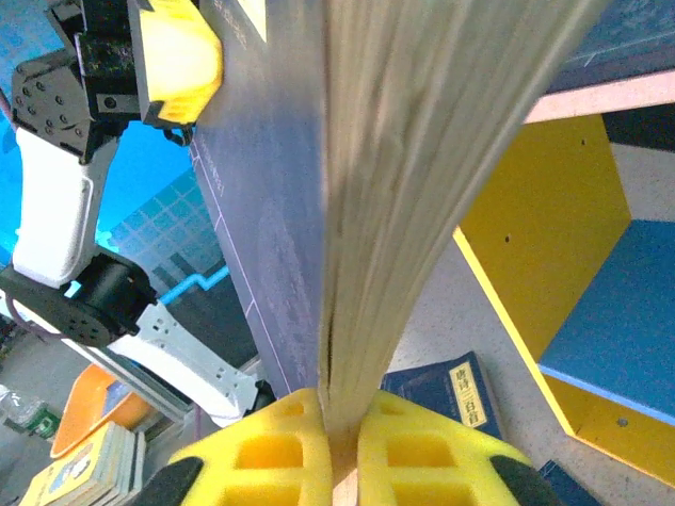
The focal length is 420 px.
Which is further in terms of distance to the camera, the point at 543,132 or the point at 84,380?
the point at 84,380

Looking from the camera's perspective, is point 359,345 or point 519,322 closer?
point 359,345

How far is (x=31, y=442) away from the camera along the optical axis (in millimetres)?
1175

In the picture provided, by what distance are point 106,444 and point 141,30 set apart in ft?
2.882

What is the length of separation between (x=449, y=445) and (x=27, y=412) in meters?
1.227

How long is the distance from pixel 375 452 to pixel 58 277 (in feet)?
1.493

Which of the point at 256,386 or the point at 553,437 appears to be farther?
the point at 256,386

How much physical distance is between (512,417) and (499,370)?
7.2cm

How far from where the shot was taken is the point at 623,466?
40.7cm

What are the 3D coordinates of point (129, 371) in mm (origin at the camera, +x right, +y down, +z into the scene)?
(-425, 242, 847)

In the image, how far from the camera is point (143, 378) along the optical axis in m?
0.865

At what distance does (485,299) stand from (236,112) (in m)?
0.604

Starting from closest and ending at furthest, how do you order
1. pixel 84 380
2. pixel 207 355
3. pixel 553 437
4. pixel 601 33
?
pixel 601 33 → pixel 553 437 → pixel 207 355 → pixel 84 380

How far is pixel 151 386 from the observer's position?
877 millimetres

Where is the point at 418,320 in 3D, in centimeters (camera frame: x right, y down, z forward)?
(14.1, 11.7, 72.8)

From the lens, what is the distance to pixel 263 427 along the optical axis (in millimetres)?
72

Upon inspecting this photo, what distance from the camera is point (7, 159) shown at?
66.4cm

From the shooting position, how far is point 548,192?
1.169 ft

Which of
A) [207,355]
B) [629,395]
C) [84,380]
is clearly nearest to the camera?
[629,395]

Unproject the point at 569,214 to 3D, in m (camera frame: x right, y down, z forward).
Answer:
(0.211, -0.035, 0.376)

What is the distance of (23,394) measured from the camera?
1.008m

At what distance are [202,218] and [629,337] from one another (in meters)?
0.687

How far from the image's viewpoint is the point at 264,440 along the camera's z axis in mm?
70
